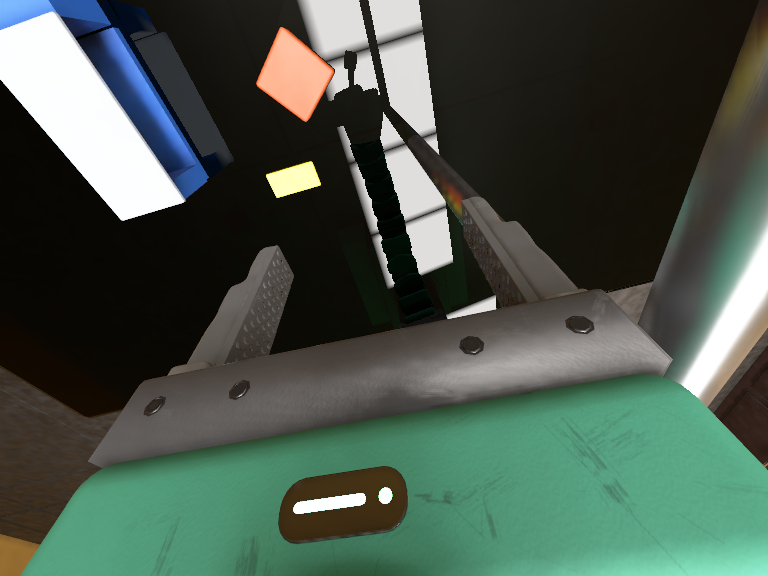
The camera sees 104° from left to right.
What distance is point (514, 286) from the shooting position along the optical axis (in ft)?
0.296

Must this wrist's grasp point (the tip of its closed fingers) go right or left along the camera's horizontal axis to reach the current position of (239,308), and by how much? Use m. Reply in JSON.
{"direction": "left", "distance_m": 0.048}

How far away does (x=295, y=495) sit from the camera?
0.045 m

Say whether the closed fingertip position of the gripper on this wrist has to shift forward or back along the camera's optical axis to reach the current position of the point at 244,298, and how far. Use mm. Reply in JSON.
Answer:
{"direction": "back", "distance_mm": 34}

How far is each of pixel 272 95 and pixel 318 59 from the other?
0.056 m

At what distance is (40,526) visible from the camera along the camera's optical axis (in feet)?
8.925

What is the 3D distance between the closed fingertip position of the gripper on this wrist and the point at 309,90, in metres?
0.232

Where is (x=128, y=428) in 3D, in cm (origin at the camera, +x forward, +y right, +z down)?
(6.4, -5.5, 3.0)

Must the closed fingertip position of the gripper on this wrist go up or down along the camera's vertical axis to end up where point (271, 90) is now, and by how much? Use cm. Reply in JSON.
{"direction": "up", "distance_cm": 16.8}

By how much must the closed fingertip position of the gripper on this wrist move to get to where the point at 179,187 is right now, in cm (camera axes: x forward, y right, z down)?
(15.2, -20.1, -7.8)

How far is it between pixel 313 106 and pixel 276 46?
54mm

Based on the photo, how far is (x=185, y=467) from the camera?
0.053m

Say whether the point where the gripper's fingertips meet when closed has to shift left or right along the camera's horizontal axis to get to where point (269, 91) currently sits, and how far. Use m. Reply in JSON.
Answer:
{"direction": "left", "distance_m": 0.105}

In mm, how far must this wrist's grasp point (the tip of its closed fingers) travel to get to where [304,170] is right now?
259

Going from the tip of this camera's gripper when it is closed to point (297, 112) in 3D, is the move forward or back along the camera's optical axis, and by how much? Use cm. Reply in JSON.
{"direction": "forward", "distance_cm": 15.3}

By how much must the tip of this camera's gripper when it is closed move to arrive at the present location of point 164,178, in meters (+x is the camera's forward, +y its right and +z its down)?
(0.131, -0.201, -0.079)

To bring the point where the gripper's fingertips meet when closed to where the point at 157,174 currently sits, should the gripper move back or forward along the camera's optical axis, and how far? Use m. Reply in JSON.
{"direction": "forward", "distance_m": 0.128}

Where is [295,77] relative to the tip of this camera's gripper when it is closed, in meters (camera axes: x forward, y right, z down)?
(0.136, -0.079, -0.178)

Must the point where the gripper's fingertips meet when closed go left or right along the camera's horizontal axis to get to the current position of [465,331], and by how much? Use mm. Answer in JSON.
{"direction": "right", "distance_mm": 23}

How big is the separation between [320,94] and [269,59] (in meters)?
0.051
